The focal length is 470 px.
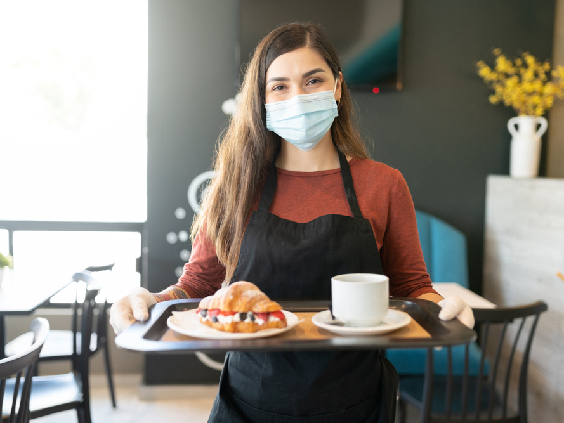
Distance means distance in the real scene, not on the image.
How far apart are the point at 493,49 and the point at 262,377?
2.69m

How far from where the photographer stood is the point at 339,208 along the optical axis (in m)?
1.16

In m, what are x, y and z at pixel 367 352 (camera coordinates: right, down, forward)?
(0.20, 0.33, 1.10)

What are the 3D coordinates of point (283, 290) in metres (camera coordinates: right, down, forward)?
(0.00, 0.18, 1.11)

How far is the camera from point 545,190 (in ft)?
7.72

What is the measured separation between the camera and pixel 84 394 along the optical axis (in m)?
2.16

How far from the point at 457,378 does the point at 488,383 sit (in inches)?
5.7

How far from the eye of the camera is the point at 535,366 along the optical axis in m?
2.32

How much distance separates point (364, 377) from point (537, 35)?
2742 mm

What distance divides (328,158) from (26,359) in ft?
3.49

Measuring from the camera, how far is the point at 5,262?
97.6 inches

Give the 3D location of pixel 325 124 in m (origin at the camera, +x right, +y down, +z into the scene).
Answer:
(0.11, -0.23, 1.23)

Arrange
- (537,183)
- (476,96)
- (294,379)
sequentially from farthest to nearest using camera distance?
(476,96)
(537,183)
(294,379)

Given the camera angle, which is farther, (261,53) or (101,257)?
(101,257)

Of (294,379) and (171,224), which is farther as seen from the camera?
(171,224)

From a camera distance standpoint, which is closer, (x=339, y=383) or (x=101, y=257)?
(x=339, y=383)

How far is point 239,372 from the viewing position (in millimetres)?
1131

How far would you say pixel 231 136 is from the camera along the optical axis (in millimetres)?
1347

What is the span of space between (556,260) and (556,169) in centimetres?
102

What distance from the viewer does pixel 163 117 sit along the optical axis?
296 centimetres

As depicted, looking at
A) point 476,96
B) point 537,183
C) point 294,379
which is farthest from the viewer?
point 476,96

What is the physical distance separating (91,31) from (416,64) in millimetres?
2134

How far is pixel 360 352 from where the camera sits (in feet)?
3.59
